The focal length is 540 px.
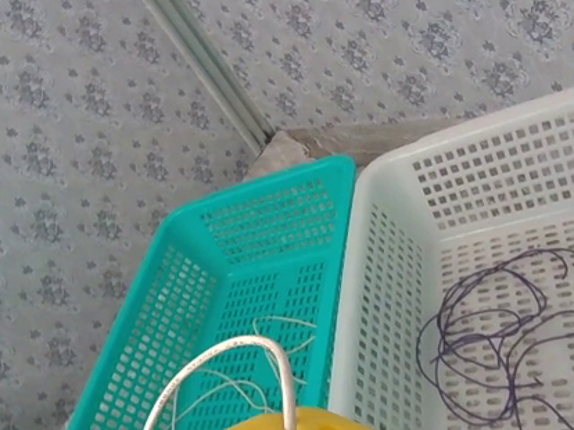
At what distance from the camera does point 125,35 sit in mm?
774

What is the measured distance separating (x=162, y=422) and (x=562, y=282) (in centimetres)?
40.2

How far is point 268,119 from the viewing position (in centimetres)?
92.7

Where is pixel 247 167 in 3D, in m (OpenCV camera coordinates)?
(-0.069, -0.083, 0.949)

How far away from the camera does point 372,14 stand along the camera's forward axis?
0.651 metres

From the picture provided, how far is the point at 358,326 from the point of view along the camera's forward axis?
0.403 meters

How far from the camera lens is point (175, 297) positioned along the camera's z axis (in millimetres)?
623

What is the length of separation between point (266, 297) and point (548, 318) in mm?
306

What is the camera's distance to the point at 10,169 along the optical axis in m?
0.671

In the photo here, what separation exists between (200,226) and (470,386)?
0.364 metres

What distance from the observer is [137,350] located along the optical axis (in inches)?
22.09

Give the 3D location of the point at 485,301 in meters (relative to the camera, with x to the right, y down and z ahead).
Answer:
(0.172, 0.075, 0.467)

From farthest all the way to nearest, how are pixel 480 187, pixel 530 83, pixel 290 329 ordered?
pixel 530 83
pixel 290 329
pixel 480 187

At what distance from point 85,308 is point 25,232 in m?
0.136

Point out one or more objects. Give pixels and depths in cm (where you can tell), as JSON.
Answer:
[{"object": "dark purple cable", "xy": [531, 341]}, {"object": "teal basket", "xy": [136, 359], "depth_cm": 55.5}, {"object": "pale whitish cable", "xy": [194, 361]}]

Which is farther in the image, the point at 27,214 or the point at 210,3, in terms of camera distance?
the point at 210,3

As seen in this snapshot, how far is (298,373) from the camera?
1.701 ft

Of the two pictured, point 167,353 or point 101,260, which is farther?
point 101,260
